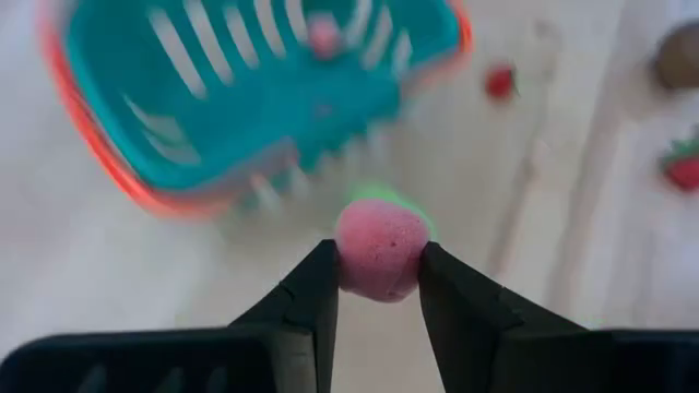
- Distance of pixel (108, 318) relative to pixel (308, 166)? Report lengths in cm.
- My estimate is 17.1 cm.
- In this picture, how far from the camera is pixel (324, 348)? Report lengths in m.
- Close to 0.072 m.
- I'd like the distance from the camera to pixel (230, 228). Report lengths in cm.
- Maybe 25.9 cm.
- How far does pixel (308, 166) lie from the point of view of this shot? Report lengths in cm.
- It's about 28.0 cm away.
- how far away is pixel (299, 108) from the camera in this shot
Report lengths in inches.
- Roughly 11.7 in from the viewpoint.
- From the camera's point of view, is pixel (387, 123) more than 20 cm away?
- yes
